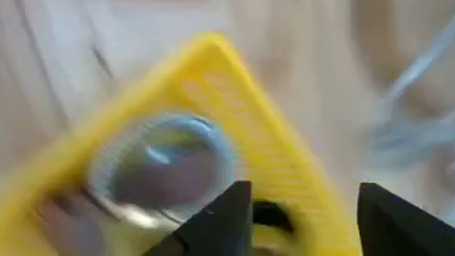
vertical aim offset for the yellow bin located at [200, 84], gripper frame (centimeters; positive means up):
+0.8
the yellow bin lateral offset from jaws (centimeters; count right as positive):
-4.0
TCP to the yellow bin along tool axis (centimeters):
8.8
